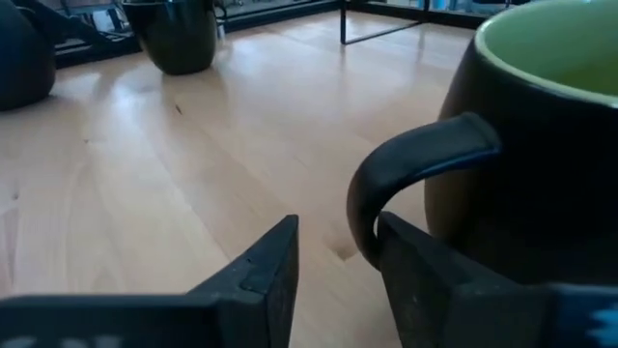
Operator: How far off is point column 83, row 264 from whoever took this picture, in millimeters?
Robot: 168 millimeters from the camera.
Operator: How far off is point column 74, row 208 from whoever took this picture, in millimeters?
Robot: 207 millimeters from the camera.
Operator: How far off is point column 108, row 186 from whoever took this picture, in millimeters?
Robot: 224 millimeters from the camera.
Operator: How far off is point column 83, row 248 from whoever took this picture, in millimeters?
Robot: 177 millimeters from the camera.
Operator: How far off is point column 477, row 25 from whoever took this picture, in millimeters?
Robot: 510 millimeters from the camera.
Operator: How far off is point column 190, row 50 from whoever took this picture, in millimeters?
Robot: 392 millimeters from the camera.
